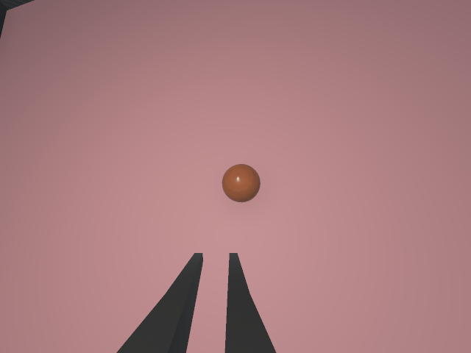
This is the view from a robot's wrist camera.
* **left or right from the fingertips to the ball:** right
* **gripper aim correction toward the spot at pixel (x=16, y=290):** left: 337 millimetres, down: 175 millimetres
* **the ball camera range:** 324 millimetres
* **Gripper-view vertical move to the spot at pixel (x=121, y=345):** down
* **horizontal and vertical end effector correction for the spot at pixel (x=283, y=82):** right: 104 millimetres, up: 164 millimetres
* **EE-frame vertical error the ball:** up: 4 millimetres
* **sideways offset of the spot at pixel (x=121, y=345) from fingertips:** left: 144 millimetres
